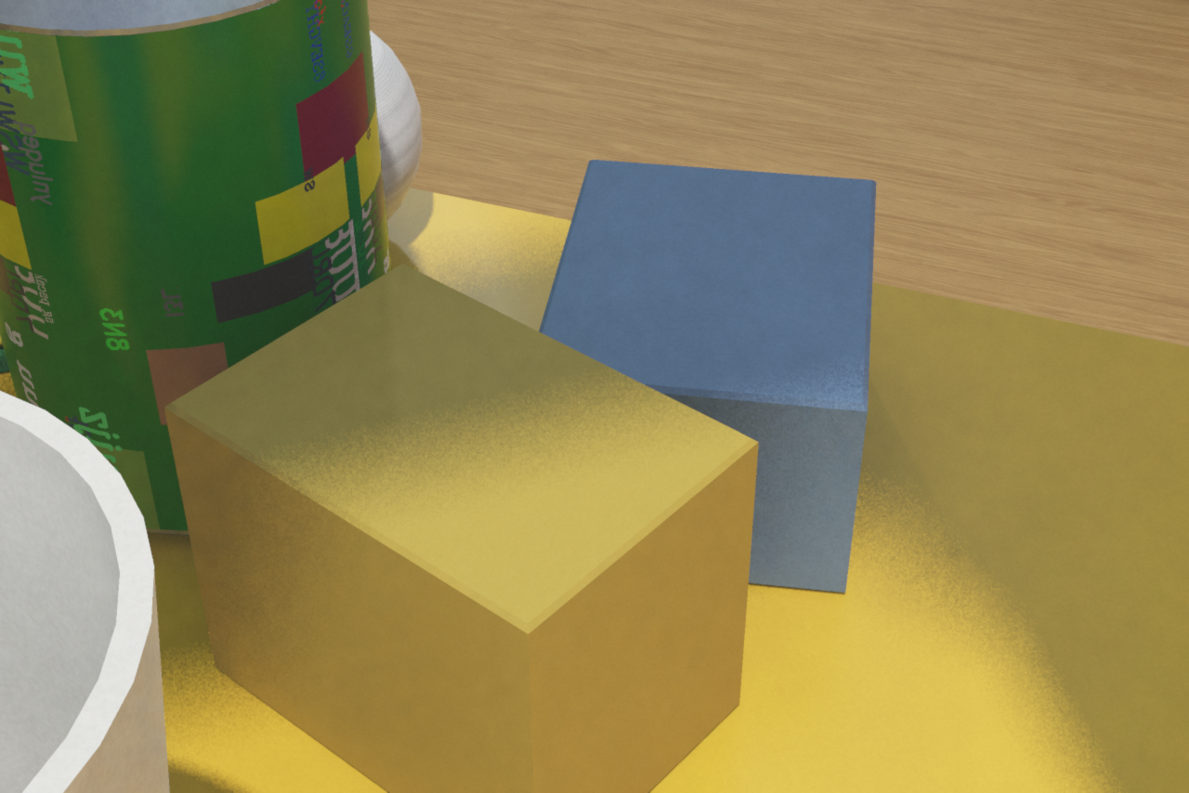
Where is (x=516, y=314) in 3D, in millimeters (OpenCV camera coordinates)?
(-17, -18, 384)

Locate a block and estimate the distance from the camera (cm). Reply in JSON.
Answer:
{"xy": [738, 329], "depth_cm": 30.5}

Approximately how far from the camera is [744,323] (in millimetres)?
306

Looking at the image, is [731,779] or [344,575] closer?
[344,575]

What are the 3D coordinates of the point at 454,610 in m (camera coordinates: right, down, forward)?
(-0.019, 0.029, 0.237)

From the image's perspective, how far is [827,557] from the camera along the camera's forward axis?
1.015 ft

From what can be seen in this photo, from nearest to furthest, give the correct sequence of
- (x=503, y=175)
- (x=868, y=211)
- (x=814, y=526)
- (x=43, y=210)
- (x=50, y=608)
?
(x=50, y=608), (x=43, y=210), (x=814, y=526), (x=868, y=211), (x=503, y=175)

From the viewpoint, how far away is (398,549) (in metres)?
0.239

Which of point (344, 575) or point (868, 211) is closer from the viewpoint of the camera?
point (344, 575)

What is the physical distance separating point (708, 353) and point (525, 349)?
3.9 centimetres

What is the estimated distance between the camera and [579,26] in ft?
7.398

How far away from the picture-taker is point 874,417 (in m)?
0.355

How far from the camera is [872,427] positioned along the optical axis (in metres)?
0.353

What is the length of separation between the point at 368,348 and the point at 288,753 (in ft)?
0.226

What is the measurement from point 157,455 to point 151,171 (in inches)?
2.32

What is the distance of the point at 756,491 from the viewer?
30.2 centimetres

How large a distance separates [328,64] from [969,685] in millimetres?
150

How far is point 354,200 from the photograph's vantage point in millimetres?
304
